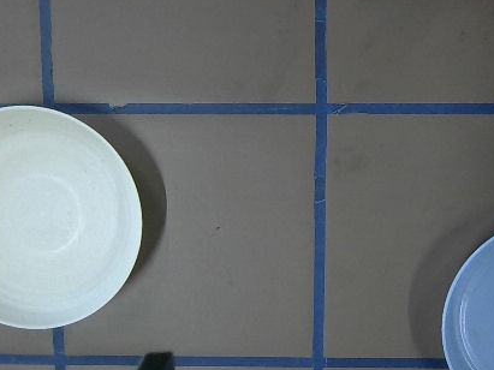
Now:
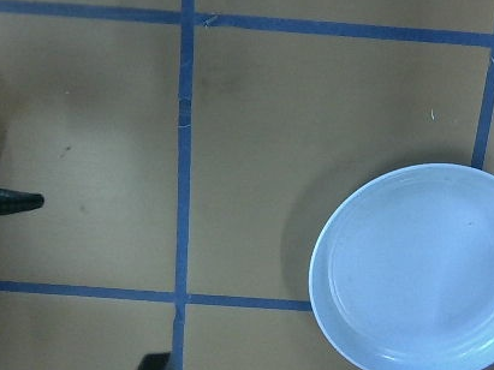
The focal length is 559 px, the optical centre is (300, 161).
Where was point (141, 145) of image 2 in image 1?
[282, 221]
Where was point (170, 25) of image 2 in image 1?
[306, 115]
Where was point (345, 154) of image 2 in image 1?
[462, 216]
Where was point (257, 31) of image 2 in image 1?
[381, 115]
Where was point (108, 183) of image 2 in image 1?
[253, 256]
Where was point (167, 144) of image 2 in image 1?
[305, 218]
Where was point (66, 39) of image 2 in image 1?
[220, 133]
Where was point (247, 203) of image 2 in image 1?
[376, 267]
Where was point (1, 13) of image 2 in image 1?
[166, 116]
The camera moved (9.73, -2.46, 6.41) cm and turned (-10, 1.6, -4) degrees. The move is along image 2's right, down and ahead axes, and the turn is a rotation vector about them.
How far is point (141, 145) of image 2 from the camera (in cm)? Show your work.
Match in image 1: (282, 221)
Lens distortion: small
With the camera's turn undone = (282, 221) rotated by (10, -1.6, 4) degrees = (266, 121)
Disparity in x = 266 − 141 = 125 px
Pixels from centre = 266 − 300 = -34 px
Depth = (focal length × move right − pixels from centre × move ahead) ÷ disparity = (559 × 9.73 − (-34) × 6.41) ÷ 125 = (5439.07 − (-217.94)) ÷ 125 = 5657.01 ÷ 125 = 45.3 cm
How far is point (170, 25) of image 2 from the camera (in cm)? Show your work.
Match in image 1: (306, 115)
Lens distortion: small
With the camera's turn undone = (306, 115) rotated by (10, -1.6, 4) degrees = (297, 14)
Disparity in x = 297 − 170 = 127 px
Pixels from centre = 297 − 300 = -3 px
Depth = (focal length × move right − pixels from centre × move ahead) ÷ disparity = (559 × 9.73 − (-3) × 6.41) ÷ 127 = (5439.07 − (-19.23)) ÷ 127 = 5458.3 ÷ 127 = 43.0 cm
